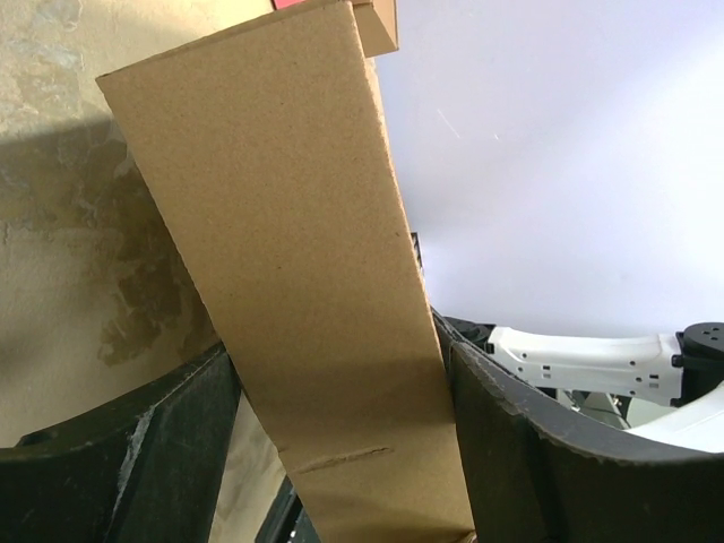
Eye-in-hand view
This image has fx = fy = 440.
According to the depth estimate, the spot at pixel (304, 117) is 10.8 centimeters from the camera.
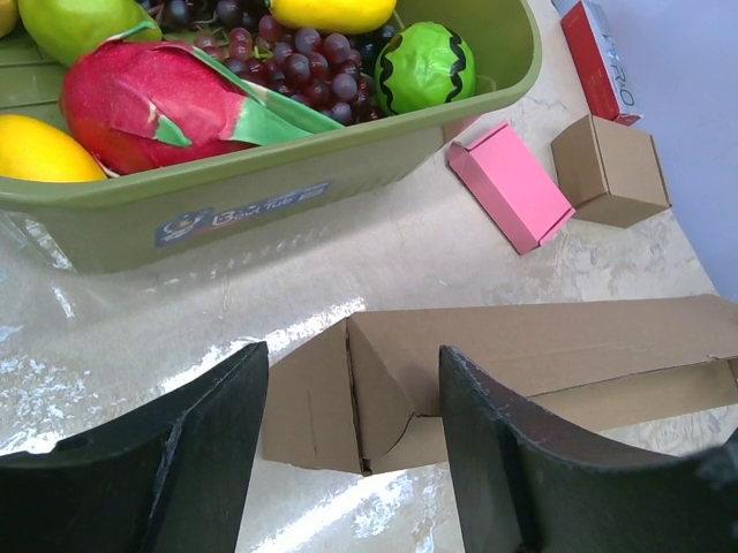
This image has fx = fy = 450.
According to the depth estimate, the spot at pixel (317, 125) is 30.9 centimeters from the camera.
